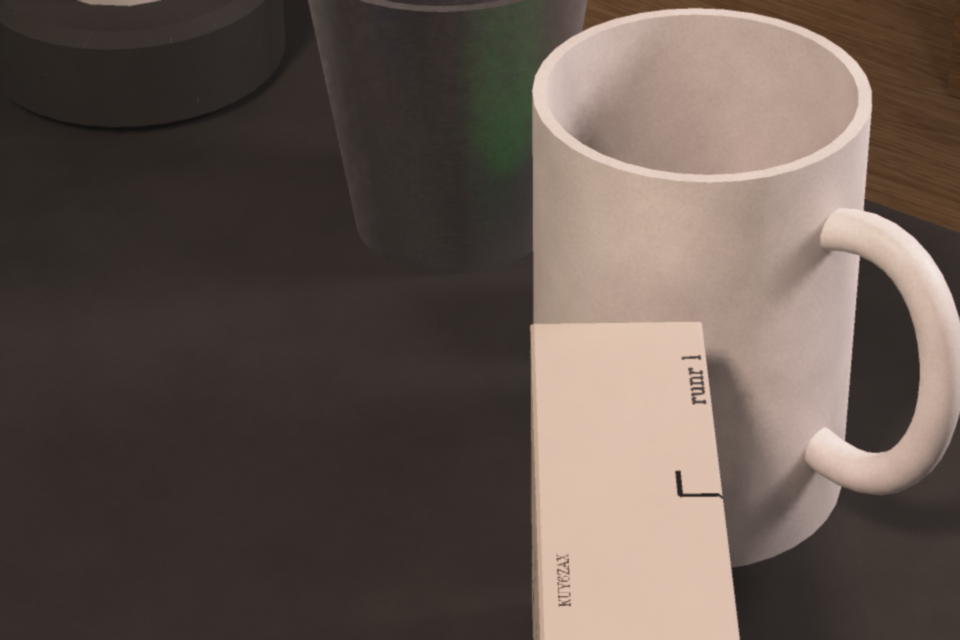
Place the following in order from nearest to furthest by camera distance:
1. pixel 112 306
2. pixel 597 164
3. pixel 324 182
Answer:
pixel 597 164 < pixel 112 306 < pixel 324 182

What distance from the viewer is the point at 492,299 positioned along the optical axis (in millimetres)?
742

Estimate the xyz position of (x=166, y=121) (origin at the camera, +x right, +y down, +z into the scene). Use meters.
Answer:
(-0.096, -0.060, 0.813)

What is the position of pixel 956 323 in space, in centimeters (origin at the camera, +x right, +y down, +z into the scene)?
(10.6, 0.1, 59.4)

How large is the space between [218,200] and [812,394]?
226mm

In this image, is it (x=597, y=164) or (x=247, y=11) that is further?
(x=247, y=11)

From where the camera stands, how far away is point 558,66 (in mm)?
628

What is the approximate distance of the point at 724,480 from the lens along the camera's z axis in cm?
63.2

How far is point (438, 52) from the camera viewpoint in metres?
0.70

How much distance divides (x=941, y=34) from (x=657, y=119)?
2087 mm

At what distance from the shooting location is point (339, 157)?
0.80 metres

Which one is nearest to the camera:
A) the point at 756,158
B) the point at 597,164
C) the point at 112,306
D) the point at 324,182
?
the point at 597,164

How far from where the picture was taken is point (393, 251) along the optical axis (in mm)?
754

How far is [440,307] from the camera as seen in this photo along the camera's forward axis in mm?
739

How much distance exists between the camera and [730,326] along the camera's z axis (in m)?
0.60

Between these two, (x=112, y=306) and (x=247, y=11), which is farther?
(x=247, y=11)

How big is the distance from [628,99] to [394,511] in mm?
118

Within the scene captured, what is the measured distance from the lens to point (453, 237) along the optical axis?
743 millimetres

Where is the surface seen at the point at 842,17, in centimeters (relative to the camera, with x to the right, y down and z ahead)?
(37.0, -30.8, 272.1)

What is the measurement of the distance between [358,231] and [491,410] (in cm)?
9.3

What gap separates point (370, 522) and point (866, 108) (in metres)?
0.16

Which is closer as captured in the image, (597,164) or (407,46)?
(597,164)

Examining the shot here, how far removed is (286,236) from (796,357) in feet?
0.66
